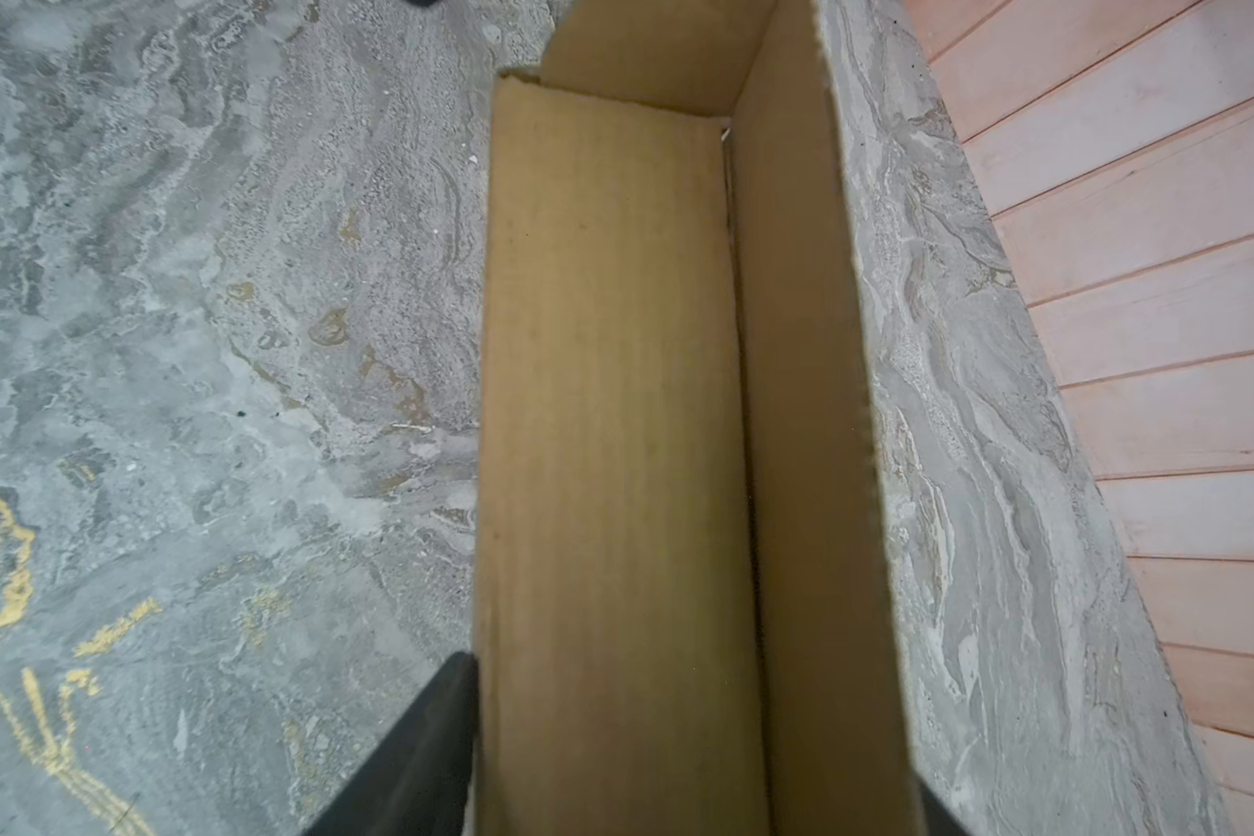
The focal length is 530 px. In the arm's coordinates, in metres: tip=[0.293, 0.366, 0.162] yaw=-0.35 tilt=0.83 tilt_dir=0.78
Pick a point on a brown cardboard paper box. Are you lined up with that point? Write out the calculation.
Brown cardboard paper box: pixel (693, 697)
Spot straight below the gripper: (625, 679)
Offset right in the image ≈ 0.008 m
Offset up in the image ≈ -0.001 m
Image right, in the arm's axes = (cos(yaw), sin(yaw)) = (cos(-0.35), sin(-0.35)) = (0.939, -0.343)
Image up, in the arm's axes = (-sin(yaw), cos(yaw)) = (0.343, 0.939)
Move = offset right × image right + offset up × image up = 0.008 × (0.939, -0.343) + (-0.001) × (0.343, 0.939) = (0.007, -0.004) m
New position = tip + move = (0.293, 0.366) + (0.007, -0.004) = (0.300, 0.362) m
Distance to move = √(0.007² + (-0.004)²) = 0.008 m
Lined up (within 0.02 m)? 0.008 < 0.02, so yes
